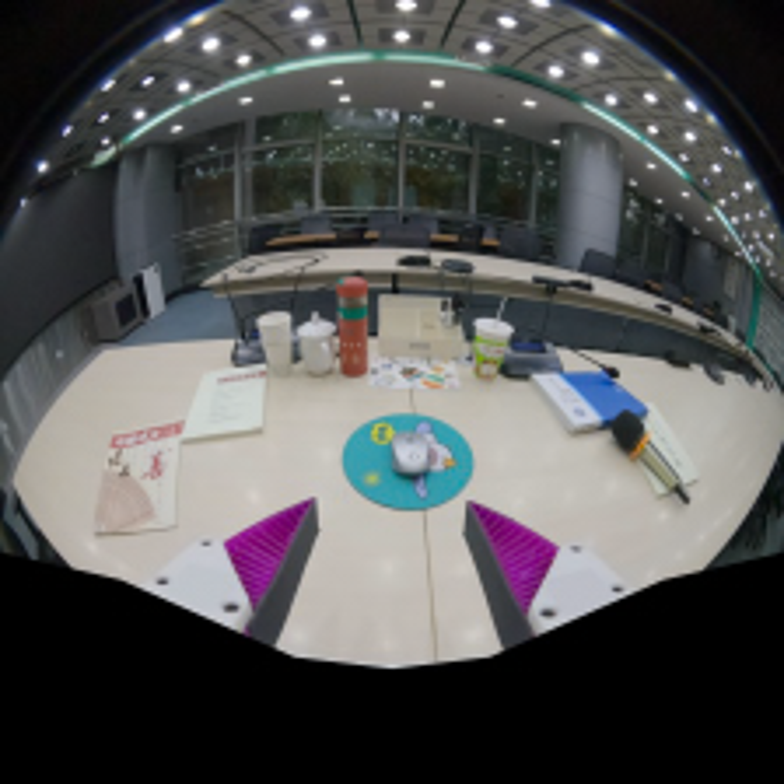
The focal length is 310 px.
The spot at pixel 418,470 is 0.9 inches above the tabletop.
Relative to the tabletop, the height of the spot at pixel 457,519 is 0.0 inches.
